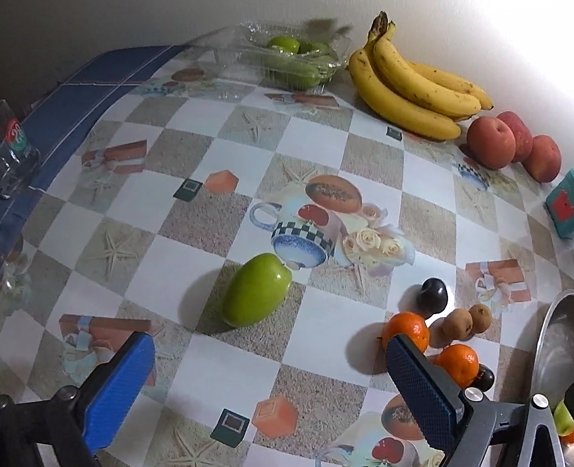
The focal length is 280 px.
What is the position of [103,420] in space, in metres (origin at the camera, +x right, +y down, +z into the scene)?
(-0.054, 0.055, 0.055)

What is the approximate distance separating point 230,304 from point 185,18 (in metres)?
0.526

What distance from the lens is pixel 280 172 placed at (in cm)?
26.2

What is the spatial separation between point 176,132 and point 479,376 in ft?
1.235

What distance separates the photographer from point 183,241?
220 millimetres

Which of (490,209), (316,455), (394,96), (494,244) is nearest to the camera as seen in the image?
(316,455)

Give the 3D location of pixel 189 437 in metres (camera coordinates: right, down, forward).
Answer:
(-0.065, 0.139, 0.144)

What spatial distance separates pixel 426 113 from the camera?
0.293 meters

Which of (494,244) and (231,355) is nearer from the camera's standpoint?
(231,355)

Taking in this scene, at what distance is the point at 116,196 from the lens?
0.781 feet

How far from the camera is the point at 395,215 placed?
249mm

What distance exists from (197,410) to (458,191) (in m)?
0.329

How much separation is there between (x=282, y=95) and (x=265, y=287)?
266mm

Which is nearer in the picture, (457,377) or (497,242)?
(457,377)

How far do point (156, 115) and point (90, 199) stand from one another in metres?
0.133

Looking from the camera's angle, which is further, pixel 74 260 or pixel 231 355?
pixel 74 260

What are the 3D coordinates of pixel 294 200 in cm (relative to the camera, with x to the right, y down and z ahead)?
(0.7, -2.9, 24.7)

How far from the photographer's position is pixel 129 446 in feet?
0.433

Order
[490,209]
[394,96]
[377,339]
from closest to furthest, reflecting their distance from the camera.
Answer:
1. [377,339]
2. [490,209]
3. [394,96]

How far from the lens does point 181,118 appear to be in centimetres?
29.3

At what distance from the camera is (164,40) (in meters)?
0.427

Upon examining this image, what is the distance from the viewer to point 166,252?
0.214 meters

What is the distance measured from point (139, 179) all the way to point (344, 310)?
22.7cm
